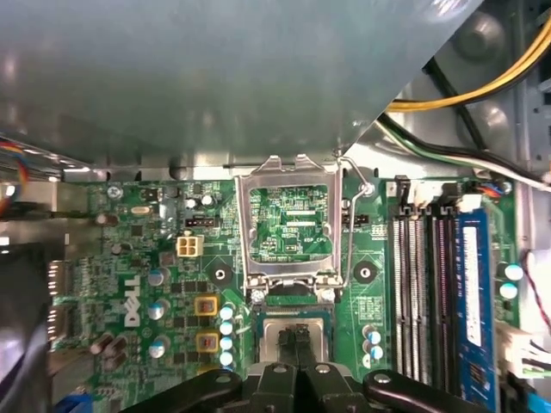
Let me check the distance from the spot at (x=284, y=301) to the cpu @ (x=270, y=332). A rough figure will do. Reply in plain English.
The distance is about 17 millimetres.
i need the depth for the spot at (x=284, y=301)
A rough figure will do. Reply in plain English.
176 millimetres.
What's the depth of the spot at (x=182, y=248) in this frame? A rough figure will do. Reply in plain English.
The spot at (x=182, y=248) sits about 169 millimetres away.
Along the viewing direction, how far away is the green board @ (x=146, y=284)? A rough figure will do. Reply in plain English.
About 178 millimetres from the camera.
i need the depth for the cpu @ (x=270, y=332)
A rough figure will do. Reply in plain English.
The cpu @ (x=270, y=332) sits about 170 millimetres away.
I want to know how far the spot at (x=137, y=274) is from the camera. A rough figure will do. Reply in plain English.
Somewhere near 178 millimetres.
